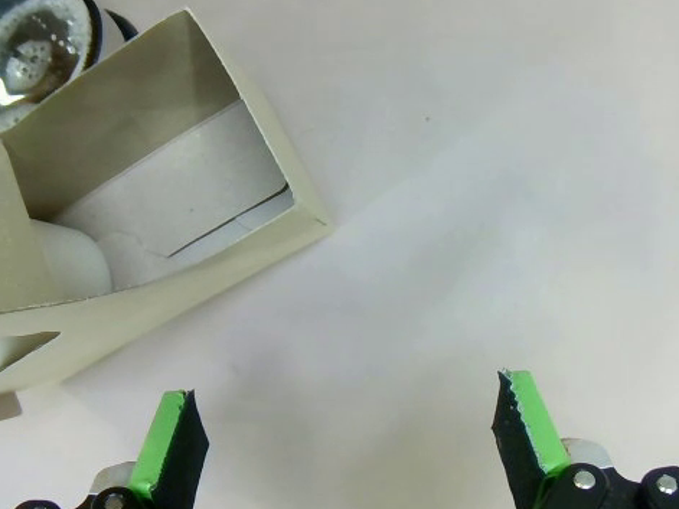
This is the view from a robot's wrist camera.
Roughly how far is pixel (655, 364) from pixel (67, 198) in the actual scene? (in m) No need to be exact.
~0.31 meters.

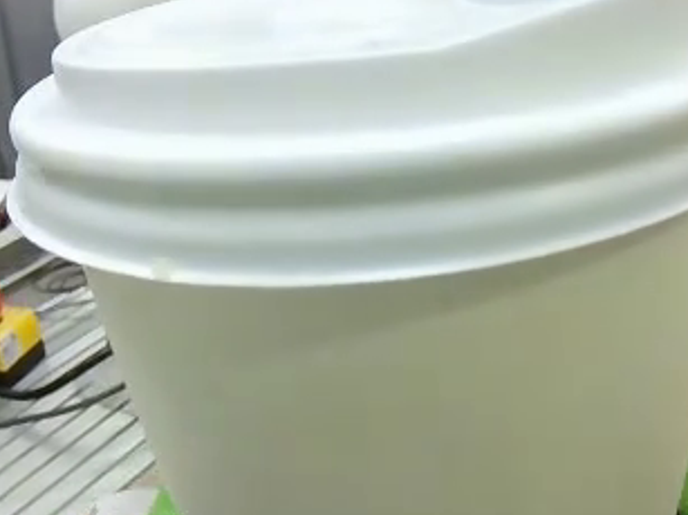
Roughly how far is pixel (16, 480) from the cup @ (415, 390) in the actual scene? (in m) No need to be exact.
~0.66 meters.

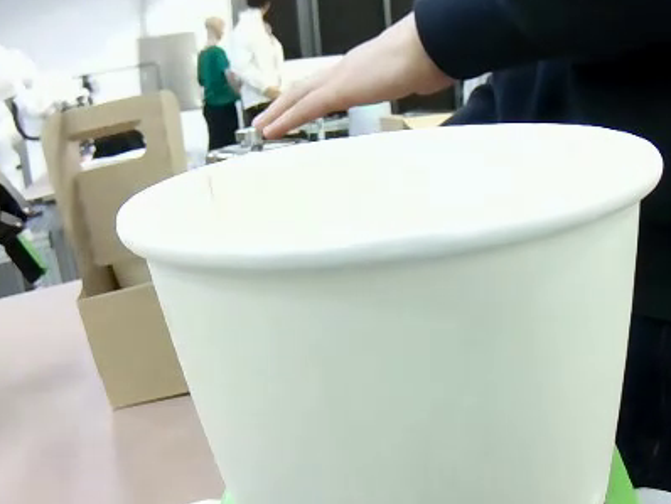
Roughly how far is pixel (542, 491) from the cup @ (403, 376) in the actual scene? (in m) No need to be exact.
~0.03 meters.

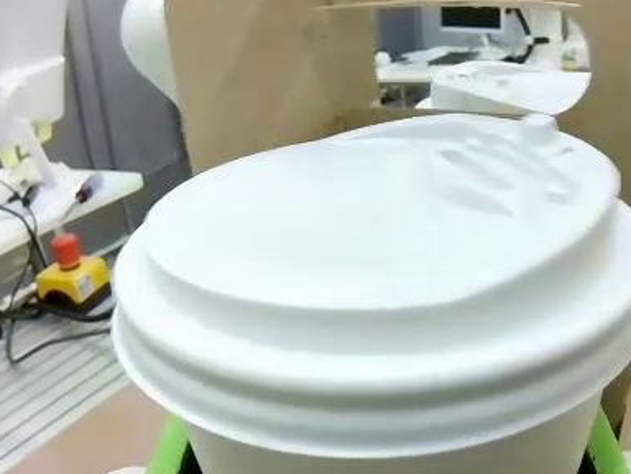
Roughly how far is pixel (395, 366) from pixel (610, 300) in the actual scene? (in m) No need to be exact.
~0.03 meters.

